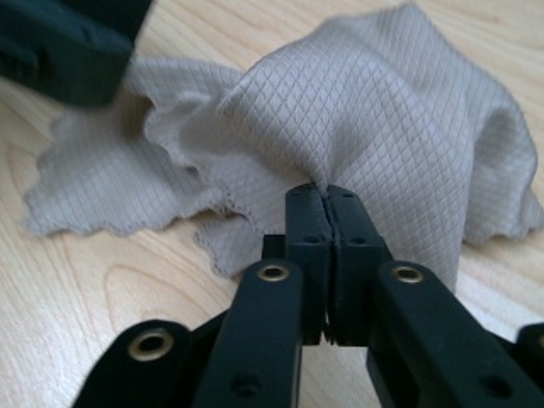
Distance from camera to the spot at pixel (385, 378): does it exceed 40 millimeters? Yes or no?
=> yes
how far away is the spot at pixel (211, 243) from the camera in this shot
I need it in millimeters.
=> 127 millimeters
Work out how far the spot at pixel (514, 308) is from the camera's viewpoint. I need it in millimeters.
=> 118 millimeters
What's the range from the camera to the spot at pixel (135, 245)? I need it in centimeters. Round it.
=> 13 centimeters
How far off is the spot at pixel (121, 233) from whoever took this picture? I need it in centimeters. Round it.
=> 14 centimeters
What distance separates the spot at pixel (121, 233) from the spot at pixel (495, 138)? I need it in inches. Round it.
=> 5 inches
